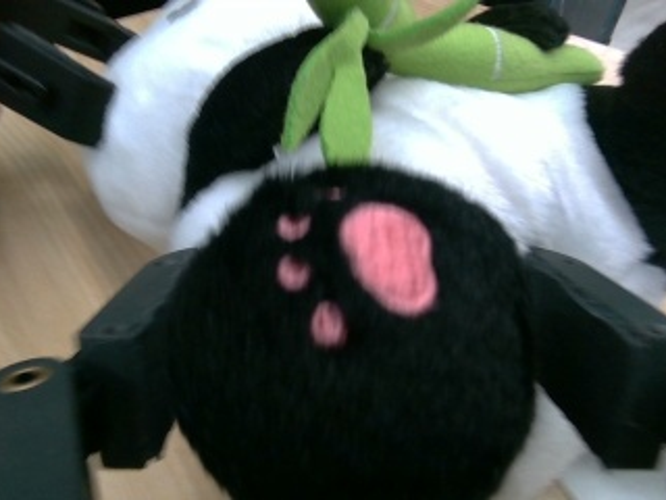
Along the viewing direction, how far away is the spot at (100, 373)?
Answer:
about 0.061 meters
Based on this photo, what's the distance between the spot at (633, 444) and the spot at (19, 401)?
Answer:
about 0.086 meters
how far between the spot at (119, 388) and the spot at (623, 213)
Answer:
about 0.120 meters
